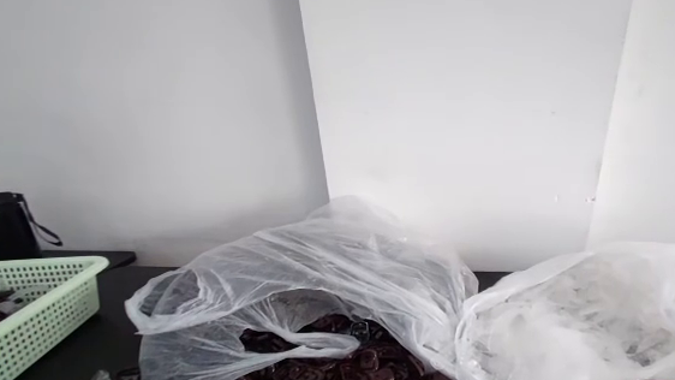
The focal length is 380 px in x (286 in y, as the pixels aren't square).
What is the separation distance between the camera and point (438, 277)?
445 mm

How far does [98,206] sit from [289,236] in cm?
48.8

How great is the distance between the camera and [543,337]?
34.5cm

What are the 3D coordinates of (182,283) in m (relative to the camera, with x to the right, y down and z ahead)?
(-0.188, 0.159, 0.538)

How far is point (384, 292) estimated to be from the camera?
0.419 meters

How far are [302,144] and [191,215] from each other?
12.54 inches

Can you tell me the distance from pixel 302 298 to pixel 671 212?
672 millimetres

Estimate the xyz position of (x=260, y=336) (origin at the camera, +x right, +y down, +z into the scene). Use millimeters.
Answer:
(-86, 234, 481)

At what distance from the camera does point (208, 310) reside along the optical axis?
0.459m

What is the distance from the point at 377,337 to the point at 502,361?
0.502 feet

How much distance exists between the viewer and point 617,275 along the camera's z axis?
0.415 m

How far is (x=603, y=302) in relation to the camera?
1.360 ft

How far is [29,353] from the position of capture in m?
0.522

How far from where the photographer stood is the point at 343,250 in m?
0.498

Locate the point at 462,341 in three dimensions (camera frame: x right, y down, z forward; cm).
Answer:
(12.9, 20.8, 36.8)

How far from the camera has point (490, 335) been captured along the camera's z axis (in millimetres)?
365
